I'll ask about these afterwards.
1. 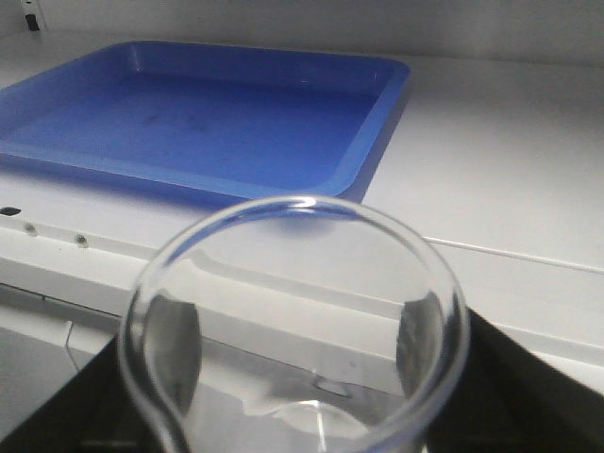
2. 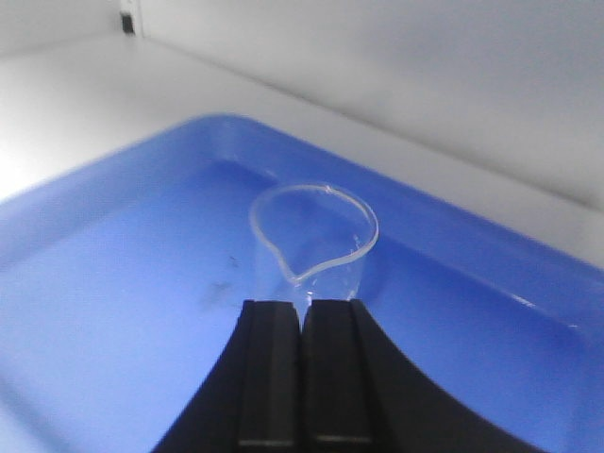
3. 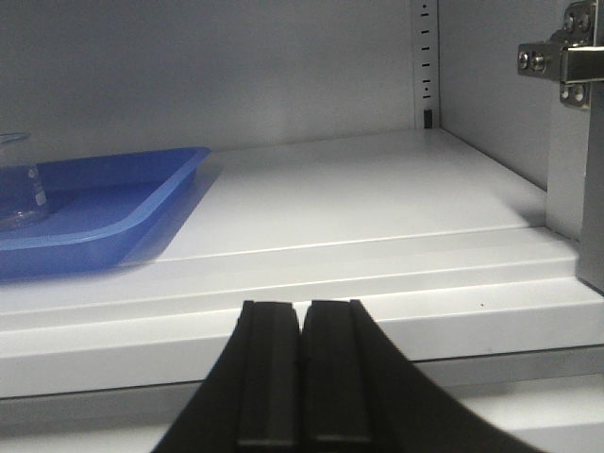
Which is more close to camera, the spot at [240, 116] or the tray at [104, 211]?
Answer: the tray at [104, 211]
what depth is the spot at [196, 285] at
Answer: about 0.268 m
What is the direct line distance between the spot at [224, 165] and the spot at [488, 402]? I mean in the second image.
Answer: about 0.253 m
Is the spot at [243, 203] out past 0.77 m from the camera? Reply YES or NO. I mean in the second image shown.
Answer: NO
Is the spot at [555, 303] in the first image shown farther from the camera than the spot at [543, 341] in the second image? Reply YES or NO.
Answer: NO
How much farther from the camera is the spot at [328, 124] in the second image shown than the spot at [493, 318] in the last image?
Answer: 0.288 m
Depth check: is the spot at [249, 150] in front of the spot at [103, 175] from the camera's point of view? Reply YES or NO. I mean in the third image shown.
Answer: NO
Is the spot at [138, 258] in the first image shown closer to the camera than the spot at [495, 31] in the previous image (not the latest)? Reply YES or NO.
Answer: YES
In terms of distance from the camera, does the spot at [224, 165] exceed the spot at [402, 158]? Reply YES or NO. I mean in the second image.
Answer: NO
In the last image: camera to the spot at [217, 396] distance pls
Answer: about 0.077 m
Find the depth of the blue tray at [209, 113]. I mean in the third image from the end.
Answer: about 0.439 m
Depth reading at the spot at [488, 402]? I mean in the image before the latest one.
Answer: about 0.243 m
